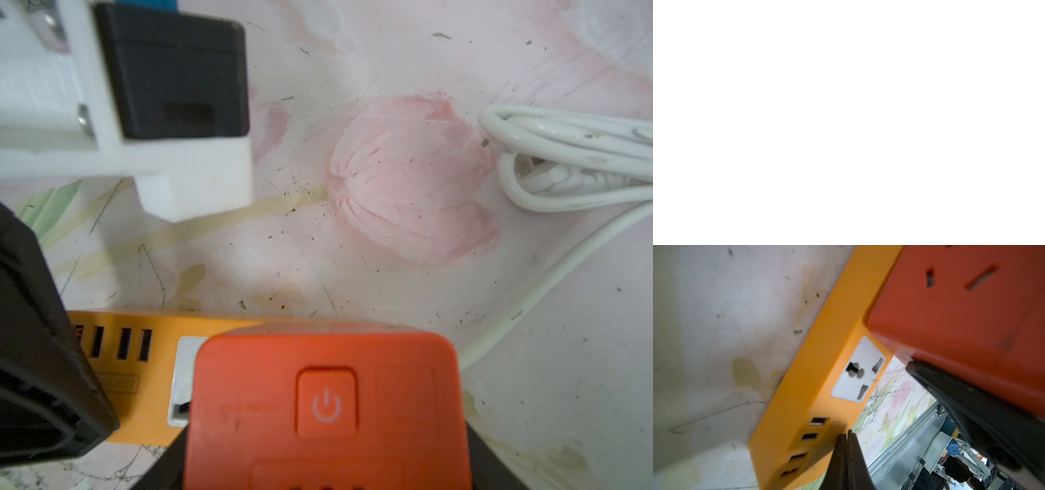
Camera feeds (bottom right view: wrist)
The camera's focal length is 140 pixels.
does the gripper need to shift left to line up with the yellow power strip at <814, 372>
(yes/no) Yes.
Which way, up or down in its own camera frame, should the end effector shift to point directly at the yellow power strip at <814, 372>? Up.
